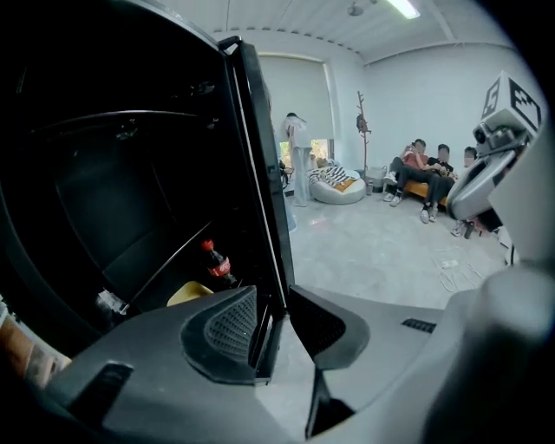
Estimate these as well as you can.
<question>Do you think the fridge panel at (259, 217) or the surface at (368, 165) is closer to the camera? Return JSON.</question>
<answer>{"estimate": "fridge panel at (259, 217)"}</answer>
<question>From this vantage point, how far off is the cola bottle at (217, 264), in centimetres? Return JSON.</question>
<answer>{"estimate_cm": 30}</answer>
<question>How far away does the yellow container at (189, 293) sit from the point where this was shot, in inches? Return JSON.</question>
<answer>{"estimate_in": 12}</answer>
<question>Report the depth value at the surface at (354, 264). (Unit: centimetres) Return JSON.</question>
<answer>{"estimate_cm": 87}</answer>
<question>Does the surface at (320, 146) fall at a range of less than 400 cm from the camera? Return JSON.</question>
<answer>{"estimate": true}</answer>
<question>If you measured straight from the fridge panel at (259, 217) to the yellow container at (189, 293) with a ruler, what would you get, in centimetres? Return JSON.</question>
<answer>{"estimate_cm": 30}</answer>
